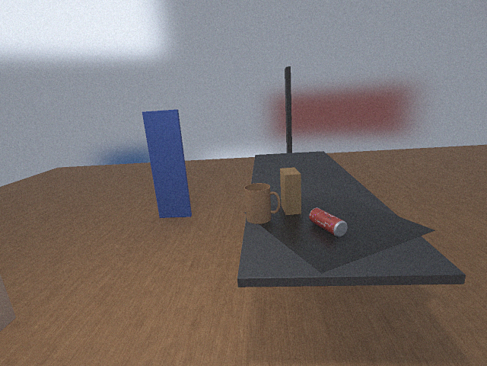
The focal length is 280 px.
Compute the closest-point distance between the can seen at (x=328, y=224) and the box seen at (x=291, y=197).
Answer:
8 cm
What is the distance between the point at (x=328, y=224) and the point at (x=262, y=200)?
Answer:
24 cm
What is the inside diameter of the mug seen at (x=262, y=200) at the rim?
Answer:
9 cm
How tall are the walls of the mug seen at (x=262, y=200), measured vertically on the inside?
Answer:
12 cm
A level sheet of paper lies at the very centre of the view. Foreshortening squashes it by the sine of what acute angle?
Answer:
17°
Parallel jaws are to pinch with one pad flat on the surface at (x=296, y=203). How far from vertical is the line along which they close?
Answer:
90°
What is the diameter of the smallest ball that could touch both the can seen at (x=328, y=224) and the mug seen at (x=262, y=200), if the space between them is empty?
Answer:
11 cm
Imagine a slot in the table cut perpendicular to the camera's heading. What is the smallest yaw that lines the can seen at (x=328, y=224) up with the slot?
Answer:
67°
